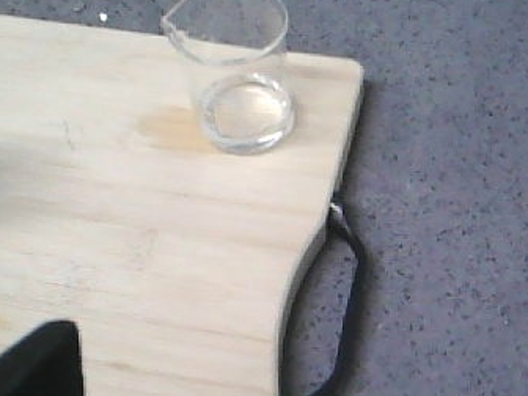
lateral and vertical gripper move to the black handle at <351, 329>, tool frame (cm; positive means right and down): (0.1, 9.5)
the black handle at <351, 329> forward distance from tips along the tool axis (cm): 15.8
